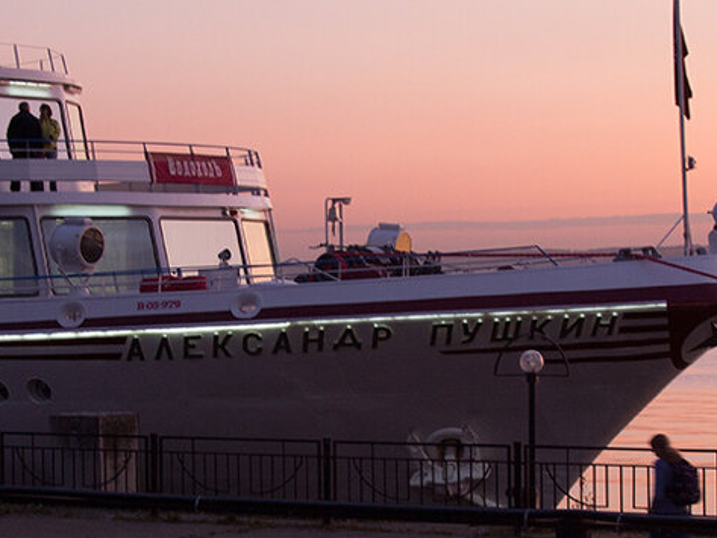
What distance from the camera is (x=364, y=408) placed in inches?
898

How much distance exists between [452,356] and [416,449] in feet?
5.07

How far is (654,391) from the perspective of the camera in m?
22.5

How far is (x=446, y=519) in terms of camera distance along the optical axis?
4503mm

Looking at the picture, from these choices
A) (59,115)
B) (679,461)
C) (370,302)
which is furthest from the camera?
(59,115)

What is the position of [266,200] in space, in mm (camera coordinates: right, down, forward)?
(-1401, -1032, 27153)

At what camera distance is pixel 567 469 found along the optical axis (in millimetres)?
21564

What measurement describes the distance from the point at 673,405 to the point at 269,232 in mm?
33783

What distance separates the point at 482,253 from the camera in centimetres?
2285

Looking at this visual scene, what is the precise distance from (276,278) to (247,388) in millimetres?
2511

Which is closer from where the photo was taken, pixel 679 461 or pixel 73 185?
pixel 679 461

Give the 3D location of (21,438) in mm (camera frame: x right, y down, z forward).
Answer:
(-4524, 2286, 24013)

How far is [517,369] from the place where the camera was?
72.0 ft

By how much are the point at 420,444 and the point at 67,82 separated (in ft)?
27.7

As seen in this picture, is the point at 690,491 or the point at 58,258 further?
the point at 58,258

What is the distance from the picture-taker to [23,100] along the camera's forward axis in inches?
1012

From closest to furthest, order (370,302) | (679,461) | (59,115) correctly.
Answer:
(679,461)
(370,302)
(59,115)

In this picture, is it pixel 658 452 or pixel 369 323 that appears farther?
pixel 369 323

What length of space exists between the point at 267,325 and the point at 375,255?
1.97 m

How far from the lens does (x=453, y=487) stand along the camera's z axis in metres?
22.7

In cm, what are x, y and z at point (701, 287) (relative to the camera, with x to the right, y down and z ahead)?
(416, 22, 2159)

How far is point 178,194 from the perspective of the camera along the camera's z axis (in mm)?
25392

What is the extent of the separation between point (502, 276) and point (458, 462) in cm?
275
